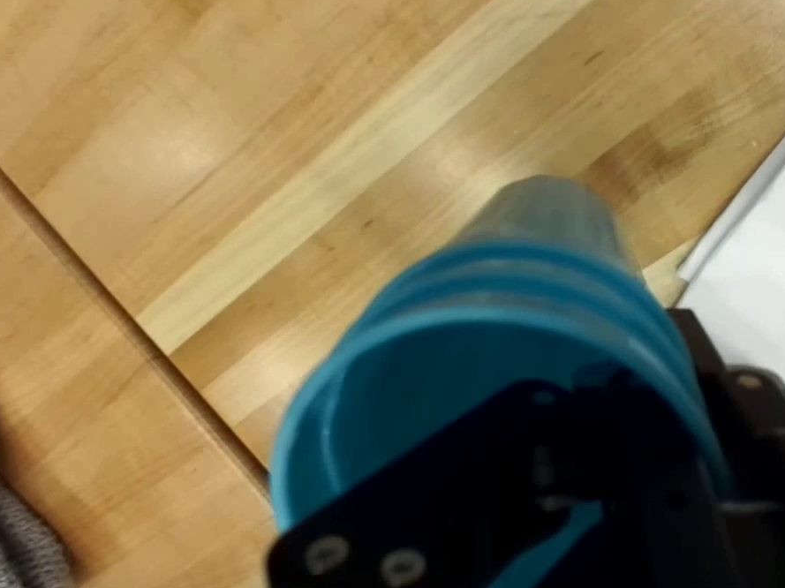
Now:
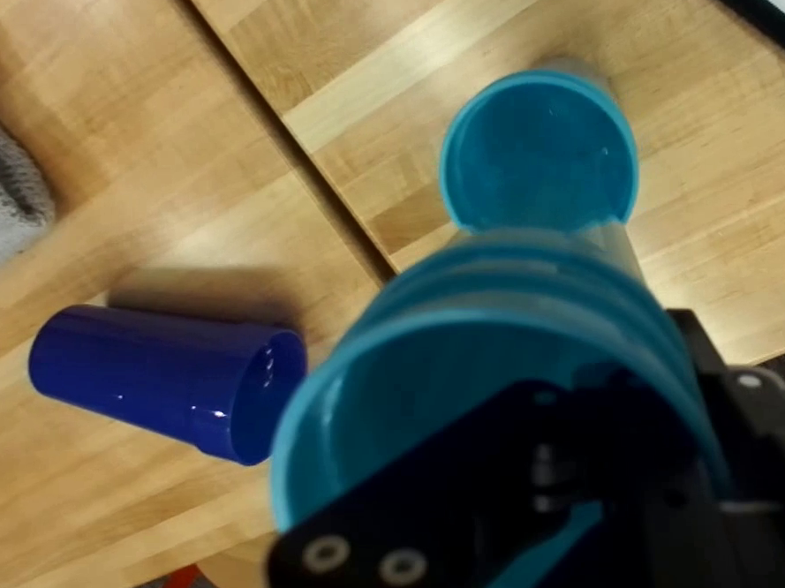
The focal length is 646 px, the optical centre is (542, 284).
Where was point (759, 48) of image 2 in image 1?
out of view
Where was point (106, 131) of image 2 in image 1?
[124, 515]
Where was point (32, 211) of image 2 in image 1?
out of view
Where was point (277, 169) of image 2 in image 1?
hidden
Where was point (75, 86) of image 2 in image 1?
[95, 477]
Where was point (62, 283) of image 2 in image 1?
out of view
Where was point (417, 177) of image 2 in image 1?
hidden
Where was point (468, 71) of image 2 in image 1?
hidden
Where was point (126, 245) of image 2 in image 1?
out of view
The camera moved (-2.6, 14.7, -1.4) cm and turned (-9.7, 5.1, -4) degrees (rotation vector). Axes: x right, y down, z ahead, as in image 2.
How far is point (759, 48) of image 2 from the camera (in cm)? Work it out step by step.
Same point in image 1: out of view, so can't triangulate
Depth: about 33.3 cm
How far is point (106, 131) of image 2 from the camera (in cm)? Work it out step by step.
Same point in image 1: (124, 515)
Lens distortion: small
Corrected for the turn = (124, 515) rotated by (9.7, -5.1, 4) degrees = (46, 377)
Disparity in y = 377 - 131 = 246 px
Pixels from centre = 377 - 284 = 93 px
Depth = (focal length * move down - pixels from centre * move ahead) / disparity = (646 * 14.7 - 93 * (-1.4)) / 246 = (9496.2 - (-130.2)) / 246 = 9626.4 / 246 = 39.1 cm
